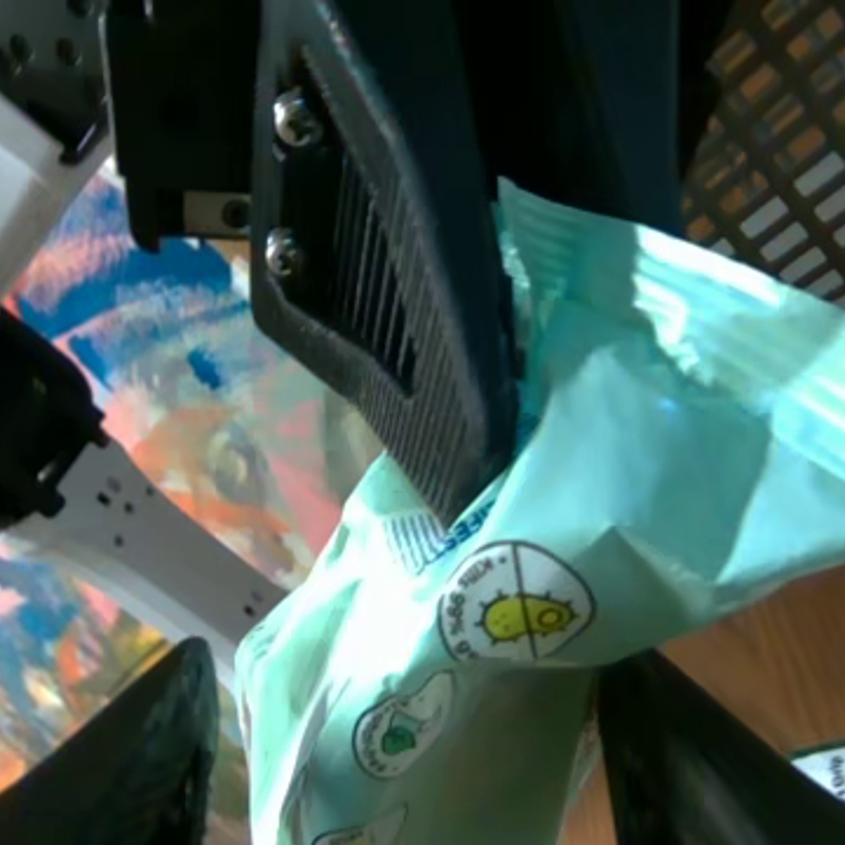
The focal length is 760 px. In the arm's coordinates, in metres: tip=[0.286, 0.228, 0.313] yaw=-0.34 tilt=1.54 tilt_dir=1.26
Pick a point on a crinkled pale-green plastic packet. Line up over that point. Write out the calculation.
Crinkled pale-green plastic packet: pixel (756, 437)
Spot straight below the gripper: (395, 698)
Offset right in the picture: about 0.053 m
Offset up in the picture: about -0.017 m, ignoring height (the point only appears above the landing spot because of the viewpoint)
Picture right, in the arm's axes = (cos(yaw), sin(yaw)) = (cos(-0.34), sin(-0.34)) = (0.943, -0.333)
Picture up, in the arm's axes = (-sin(yaw), cos(yaw)) = (0.333, 0.943)
Move = offset right * picture right + offset up * picture up = 0.053 * (0.943, -0.333) + (-0.017) * (0.333, 0.943) = (0.044, -0.034) m
Target = tip + move = (0.286, 0.228) + (0.044, -0.034) = (0.330, 0.194) m
Distance to move = sqrt(0.044^2 + (-0.034)^2) = 0.056 m
Lined up before the move (within 0.02 m)? 0.056 >= 0.02, so no
